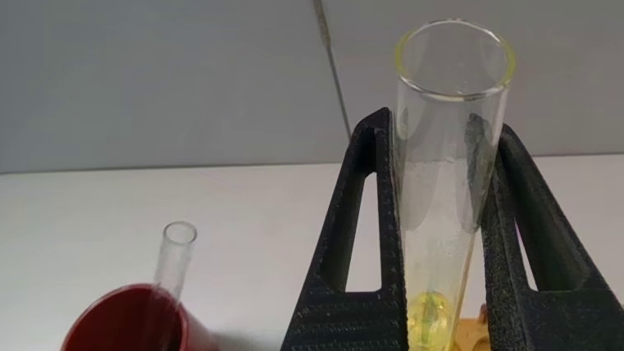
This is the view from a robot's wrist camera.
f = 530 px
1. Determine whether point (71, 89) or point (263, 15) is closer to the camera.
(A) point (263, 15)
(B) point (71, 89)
(A) point (263, 15)
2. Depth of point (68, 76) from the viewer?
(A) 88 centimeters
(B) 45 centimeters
(B) 45 centimeters
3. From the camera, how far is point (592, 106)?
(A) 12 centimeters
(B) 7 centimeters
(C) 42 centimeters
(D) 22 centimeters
(C) 42 centimeters
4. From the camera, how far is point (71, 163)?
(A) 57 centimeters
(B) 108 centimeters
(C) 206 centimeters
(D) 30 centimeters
(A) 57 centimeters
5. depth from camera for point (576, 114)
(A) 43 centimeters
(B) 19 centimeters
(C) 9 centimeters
(A) 43 centimeters
